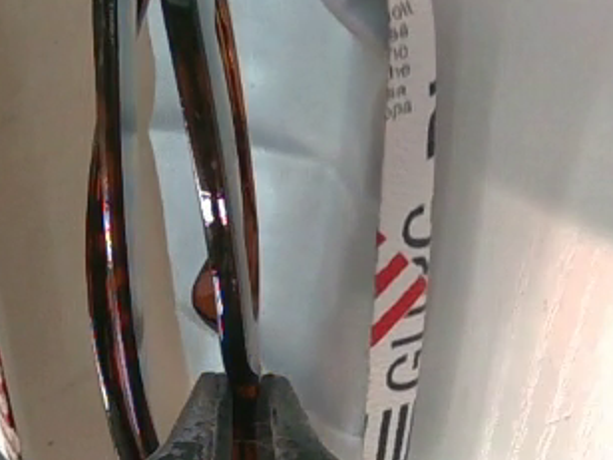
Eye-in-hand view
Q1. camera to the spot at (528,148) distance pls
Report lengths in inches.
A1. I'd estimate 6.0 inches.

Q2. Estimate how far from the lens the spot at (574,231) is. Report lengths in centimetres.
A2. The spot at (574,231) sits about 15.0 centimetres away.

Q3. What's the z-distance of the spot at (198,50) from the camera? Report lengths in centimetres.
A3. Approximately 11.0 centimetres.

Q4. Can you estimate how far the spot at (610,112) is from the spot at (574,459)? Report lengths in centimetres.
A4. It comes to 6.8 centimetres.

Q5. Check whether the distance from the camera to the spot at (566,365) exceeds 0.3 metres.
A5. No

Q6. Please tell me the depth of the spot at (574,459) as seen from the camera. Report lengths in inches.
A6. Somewhere near 6.5 inches.

